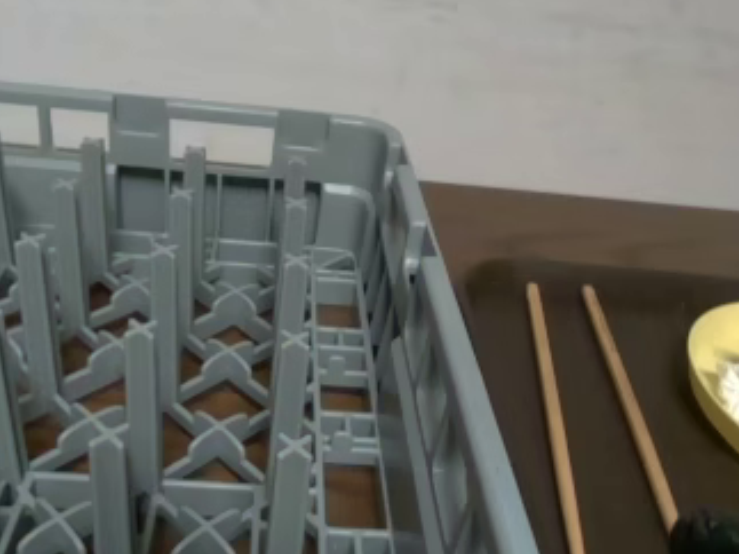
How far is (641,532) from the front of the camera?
32.0cm

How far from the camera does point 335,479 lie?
1.050 ft

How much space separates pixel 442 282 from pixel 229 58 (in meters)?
0.339

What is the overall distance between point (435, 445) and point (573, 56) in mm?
411

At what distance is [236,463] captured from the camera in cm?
31.1

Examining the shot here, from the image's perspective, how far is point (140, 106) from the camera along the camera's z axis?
40.8 centimetres

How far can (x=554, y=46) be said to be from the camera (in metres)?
0.564

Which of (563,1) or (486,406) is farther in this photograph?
(563,1)

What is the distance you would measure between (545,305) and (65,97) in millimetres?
307

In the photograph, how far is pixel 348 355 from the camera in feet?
1.256

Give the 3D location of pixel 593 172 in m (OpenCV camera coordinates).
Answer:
(0.180, -0.084, 0.618)

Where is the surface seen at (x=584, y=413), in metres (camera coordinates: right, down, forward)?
(0.108, 0.069, 0.382)

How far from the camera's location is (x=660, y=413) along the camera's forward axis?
392mm

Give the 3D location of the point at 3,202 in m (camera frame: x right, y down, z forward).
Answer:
(-0.205, -0.042, 0.402)

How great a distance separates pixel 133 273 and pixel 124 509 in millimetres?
233

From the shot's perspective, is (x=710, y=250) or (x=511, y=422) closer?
(x=511, y=422)

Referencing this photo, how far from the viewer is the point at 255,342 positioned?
0.400 meters

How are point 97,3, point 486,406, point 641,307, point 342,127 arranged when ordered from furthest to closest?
1. point 97,3
2. point 641,307
3. point 342,127
4. point 486,406

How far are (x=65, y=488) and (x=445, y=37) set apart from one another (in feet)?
1.364

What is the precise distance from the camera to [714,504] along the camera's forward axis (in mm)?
341

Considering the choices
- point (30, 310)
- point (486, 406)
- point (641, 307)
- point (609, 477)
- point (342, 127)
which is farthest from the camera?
point (641, 307)

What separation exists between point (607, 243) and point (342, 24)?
25.2 centimetres

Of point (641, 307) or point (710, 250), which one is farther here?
point (710, 250)
